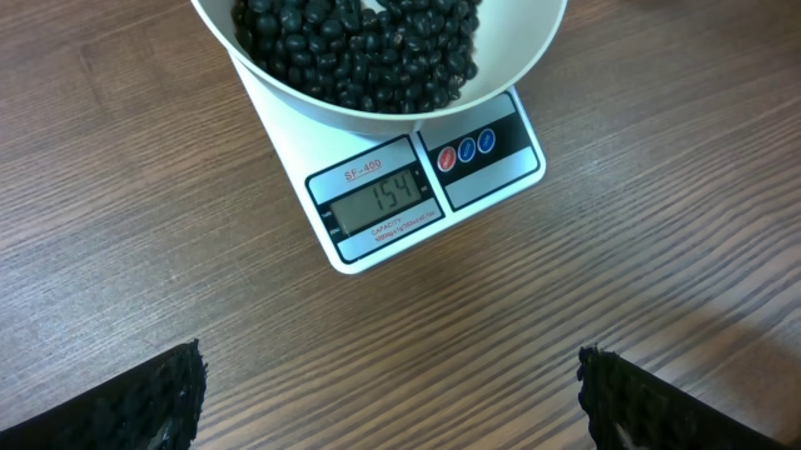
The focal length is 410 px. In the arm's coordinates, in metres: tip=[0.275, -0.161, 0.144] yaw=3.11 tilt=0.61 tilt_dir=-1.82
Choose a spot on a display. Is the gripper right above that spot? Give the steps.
Display: at (391, 194)
Going straight down, the gripper lands at: (362, 315)
Error right in the picture ≈ 0.014 m
Error up in the picture ≈ 0.071 m
Picture right, in the arm's axes = (cos(yaw), sin(yaw)) = (cos(3.11), sin(3.11)) = (-1.000, 0.032)
Picture up, in the arm's axes = (-sin(yaw), cos(yaw)) = (-0.032, -1.000)
Move = error right · picture right + error up · picture up = 0.014 · (-1.000, 0.032) + 0.071 · (-0.032, -1.000) = (-0.016, -0.071) m
Goal = tip + move = (0.275, -0.161) + (-0.016, -0.071) = (0.259, -0.232) m
Distance to move = √((-0.016)² + (-0.071)²) = 0.073 m
Lined up (within 0.02 m)? 0.073 ≥ 0.02, so no
